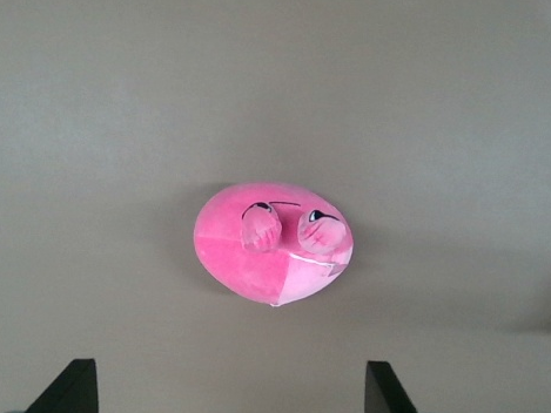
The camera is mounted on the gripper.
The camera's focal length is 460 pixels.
> How much distance separates the camera from the spot at pixel x=510, y=352?
A) 67.6cm
B) 132.1cm
C) 34.6cm
A
> How far does the spot at pixel x=341, y=174 lie from the point of view of this shot?
A) 129.1cm
B) 533.0cm
C) 262.3cm
D) 63.5cm
D
> depth from camera for the spot at pixel x=363, y=278
A) 46.2cm
B) 64.8cm
C) 90.8cm
B
